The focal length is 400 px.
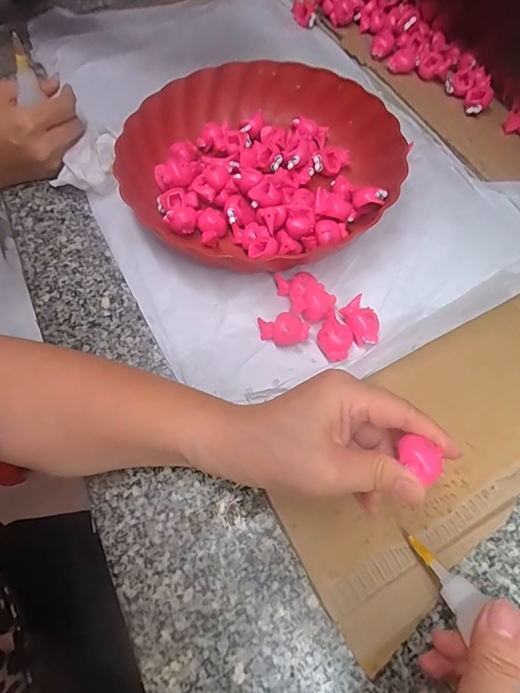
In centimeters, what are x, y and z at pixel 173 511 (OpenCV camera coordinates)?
(-5.9, 11.2, 27.4)

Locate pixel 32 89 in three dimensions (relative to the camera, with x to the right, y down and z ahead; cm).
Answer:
(-20.6, -23.3, 36.5)

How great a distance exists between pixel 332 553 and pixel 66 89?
1.528 ft

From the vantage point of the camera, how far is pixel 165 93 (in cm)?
38.8

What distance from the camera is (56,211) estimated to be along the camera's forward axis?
392 mm

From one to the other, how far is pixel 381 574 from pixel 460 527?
6.1cm

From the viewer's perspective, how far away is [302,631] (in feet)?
0.803

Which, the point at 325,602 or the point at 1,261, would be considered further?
the point at 1,261

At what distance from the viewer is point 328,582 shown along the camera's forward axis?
0.249 m

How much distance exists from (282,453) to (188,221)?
0.225 m

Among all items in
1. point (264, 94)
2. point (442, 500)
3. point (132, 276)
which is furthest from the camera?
point (264, 94)

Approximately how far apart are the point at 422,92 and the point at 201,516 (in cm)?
48.3

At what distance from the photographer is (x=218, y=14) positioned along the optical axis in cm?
51.6

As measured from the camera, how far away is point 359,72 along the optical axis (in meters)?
0.467

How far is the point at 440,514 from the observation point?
0.265 m

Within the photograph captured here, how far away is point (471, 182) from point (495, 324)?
153 millimetres

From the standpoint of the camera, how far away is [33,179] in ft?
1.311

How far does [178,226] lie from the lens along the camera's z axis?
0.345 m

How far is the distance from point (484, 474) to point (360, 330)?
0.129 m

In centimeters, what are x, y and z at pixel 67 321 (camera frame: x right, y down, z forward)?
(-16.1, -2.1, 33.8)

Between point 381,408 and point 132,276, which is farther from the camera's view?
point 132,276

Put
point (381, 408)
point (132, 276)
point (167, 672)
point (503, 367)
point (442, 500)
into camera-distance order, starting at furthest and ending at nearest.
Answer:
point (132, 276) > point (503, 367) > point (442, 500) > point (167, 672) > point (381, 408)

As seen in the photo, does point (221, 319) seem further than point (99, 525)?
Yes
